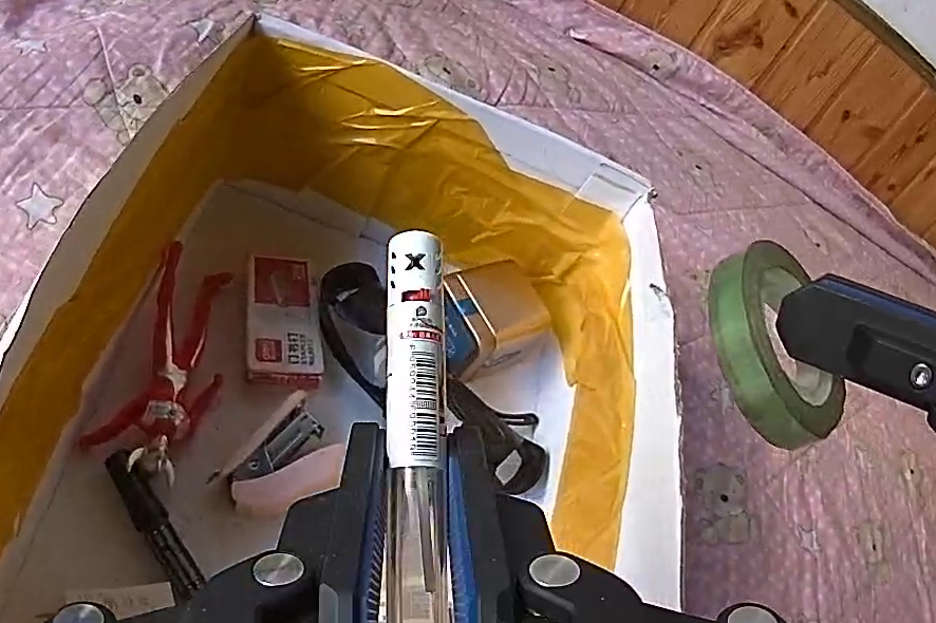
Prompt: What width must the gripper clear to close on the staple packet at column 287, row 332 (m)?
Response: Side to side, the width of the staple packet at column 287, row 332 is about 0.033 meters.

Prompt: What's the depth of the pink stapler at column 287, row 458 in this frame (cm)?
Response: The camera is separated from the pink stapler at column 287, row 458 by 27.7 centimeters.

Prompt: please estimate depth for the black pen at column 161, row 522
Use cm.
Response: In this image, the depth of the black pen at column 161, row 522 is roughly 24.4 centimeters.

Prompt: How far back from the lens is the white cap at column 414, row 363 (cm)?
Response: The white cap at column 414, row 363 appears at a camera distance of 12.0 centimeters.

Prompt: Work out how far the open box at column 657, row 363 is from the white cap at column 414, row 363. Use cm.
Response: A string stretched from the open box at column 657, row 363 to the white cap at column 414, row 363 would measure 17.5 centimeters.

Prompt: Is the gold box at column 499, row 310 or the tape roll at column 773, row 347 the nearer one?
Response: The nearer to the camera, of the gold box at column 499, row 310 and the tape roll at column 773, row 347, is the tape roll.

